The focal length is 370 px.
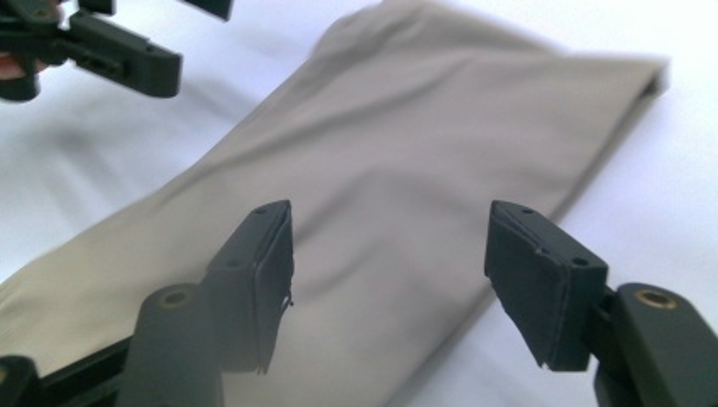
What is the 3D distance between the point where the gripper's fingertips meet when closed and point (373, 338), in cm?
5.6

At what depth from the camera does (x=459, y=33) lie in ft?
0.847

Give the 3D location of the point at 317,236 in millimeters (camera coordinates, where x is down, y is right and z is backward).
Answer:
(15, -19, -176)

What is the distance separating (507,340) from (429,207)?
67 millimetres

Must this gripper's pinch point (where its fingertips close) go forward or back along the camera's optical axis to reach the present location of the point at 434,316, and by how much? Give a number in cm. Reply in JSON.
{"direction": "forward", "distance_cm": 3.5}

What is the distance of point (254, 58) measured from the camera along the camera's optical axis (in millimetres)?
273

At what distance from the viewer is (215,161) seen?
0.212 metres

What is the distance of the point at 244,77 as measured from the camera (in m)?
0.260

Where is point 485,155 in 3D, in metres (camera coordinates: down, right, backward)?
(-0.026, 0.067, -0.193)

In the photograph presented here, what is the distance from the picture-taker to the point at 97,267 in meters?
0.180

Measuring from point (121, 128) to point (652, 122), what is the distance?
1.042 feet

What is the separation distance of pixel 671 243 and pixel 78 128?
0.342 meters

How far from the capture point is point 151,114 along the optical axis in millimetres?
247

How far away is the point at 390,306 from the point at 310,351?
3.7 cm

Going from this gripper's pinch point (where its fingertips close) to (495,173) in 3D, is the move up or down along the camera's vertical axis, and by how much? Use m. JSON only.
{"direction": "up", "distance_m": 0.024}

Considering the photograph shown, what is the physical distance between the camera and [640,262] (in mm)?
151

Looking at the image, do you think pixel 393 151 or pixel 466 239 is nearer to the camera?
pixel 466 239

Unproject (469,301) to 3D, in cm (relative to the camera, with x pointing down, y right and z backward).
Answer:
(3.9, 4.6, -14.9)

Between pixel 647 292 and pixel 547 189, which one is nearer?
pixel 647 292

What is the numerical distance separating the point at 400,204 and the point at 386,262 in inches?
1.24

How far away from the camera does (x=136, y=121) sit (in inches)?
9.63

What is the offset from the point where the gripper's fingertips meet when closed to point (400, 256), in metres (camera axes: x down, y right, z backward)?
(0.015, 0.010, -0.052)

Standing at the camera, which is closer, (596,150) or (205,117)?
(596,150)

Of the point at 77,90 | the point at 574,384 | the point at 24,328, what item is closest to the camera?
the point at 574,384

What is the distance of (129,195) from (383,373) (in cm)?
16.9

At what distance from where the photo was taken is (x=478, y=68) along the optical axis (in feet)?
0.769

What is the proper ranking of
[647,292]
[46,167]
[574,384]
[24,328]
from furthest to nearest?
[46,167]
[24,328]
[574,384]
[647,292]
